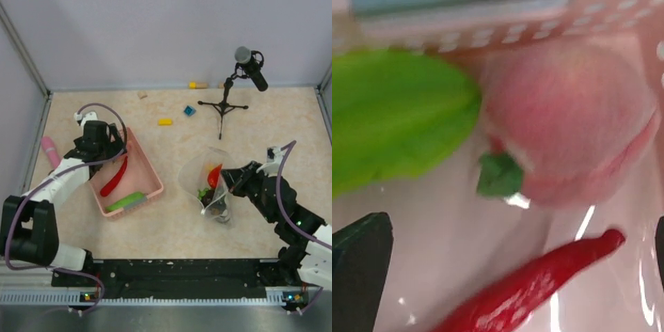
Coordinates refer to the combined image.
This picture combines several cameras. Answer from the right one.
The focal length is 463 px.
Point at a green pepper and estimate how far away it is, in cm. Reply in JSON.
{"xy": [359, 126], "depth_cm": 17.8}
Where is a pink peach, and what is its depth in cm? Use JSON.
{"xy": [572, 121], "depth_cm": 17.3}
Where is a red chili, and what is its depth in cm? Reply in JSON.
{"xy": [487, 329], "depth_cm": 21.7}
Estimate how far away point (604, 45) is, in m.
0.24
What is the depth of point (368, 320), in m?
0.13
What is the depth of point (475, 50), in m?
0.22
